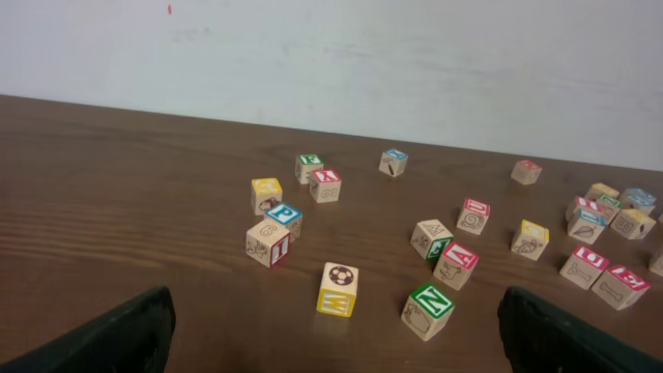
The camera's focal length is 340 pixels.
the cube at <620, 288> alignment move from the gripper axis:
right by 29.0 cm / down by 16.8 cm
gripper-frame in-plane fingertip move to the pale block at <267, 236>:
left by 6.1 cm / down by 10.7 cm
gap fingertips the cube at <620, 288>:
38.4 cm
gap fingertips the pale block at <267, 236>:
22.6 cm
